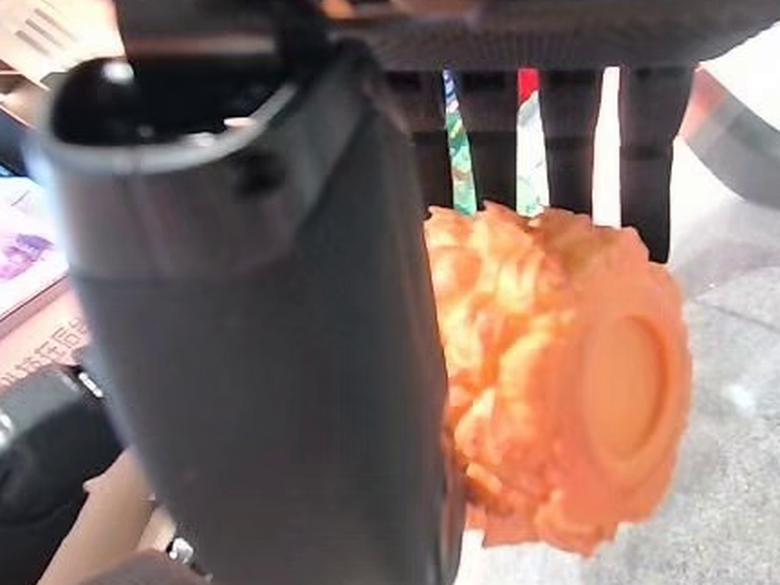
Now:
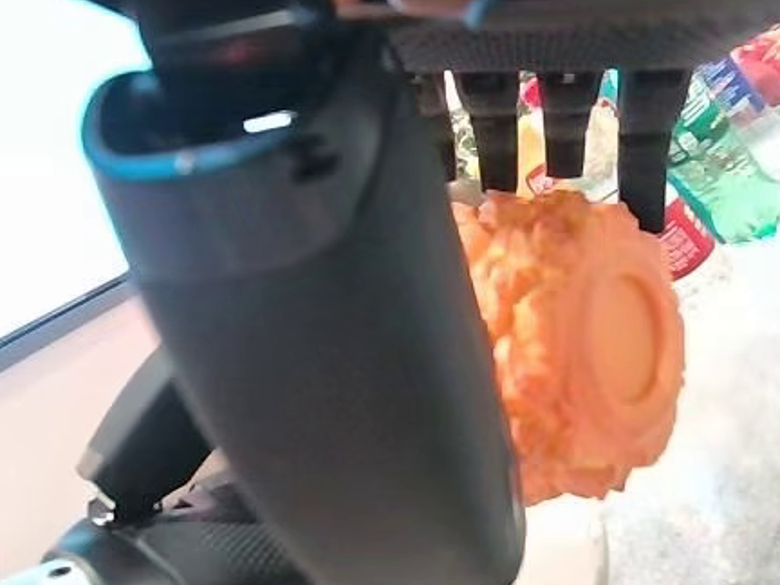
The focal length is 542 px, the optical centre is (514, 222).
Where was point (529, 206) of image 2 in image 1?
moved
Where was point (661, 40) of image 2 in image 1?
on the gripper
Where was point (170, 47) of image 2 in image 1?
on the gripper
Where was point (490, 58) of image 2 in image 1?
on the gripper
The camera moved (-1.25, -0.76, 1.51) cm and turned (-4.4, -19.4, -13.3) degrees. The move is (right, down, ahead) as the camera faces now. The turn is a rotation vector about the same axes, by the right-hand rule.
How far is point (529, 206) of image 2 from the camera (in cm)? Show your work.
In image 1: it moved, so can't triangulate
Estimated depth: about 11.0 cm
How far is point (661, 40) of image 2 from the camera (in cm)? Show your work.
In image 1: it moves with the camera, so can't triangulate
Estimated depth: about 6.1 cm
